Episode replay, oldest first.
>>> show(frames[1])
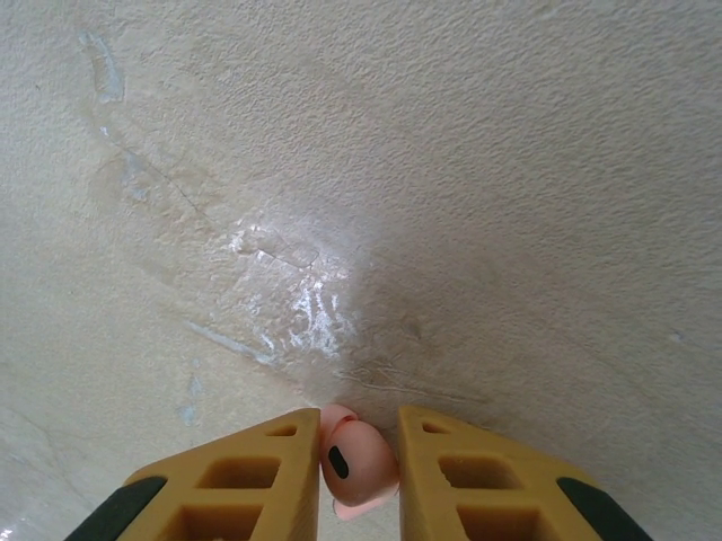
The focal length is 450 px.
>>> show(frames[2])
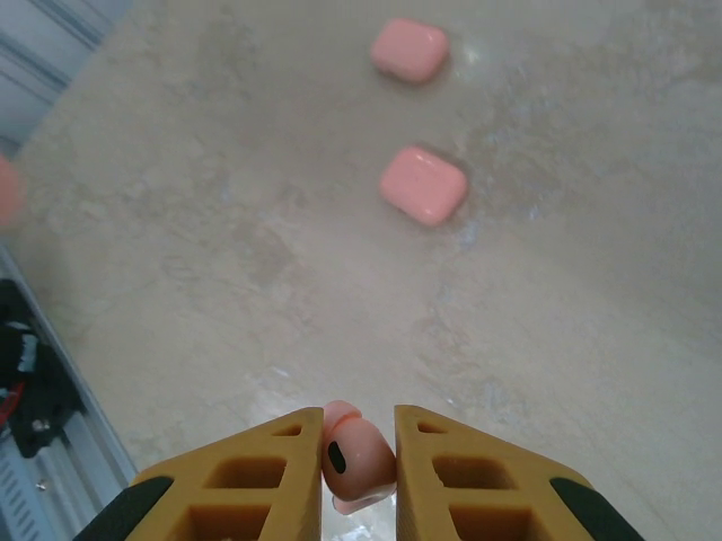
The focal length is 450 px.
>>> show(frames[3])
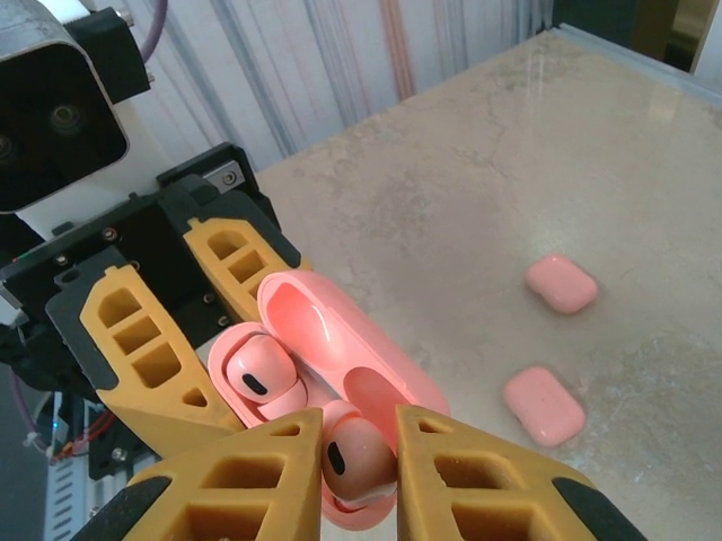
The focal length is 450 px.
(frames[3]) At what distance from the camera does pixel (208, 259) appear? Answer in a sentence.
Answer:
Pixel (208, 259) sits 0.138 m from the camera.
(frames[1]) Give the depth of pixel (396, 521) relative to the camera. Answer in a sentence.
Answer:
The distance from the camera to pixel (396, 521) is 0.107 m.
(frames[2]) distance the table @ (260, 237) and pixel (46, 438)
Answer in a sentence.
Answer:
distance from the table @ (260, 237) to pixel (46, 438) is roughly 0.266 m
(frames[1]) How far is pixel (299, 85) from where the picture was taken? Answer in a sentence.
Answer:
The distance between the lens and pixel (299, 85) is 0.077 m.
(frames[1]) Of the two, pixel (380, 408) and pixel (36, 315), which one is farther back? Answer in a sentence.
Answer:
For pixel (380, 408) versus pixel (36, 315), the deeper object is pixel (36, 315).
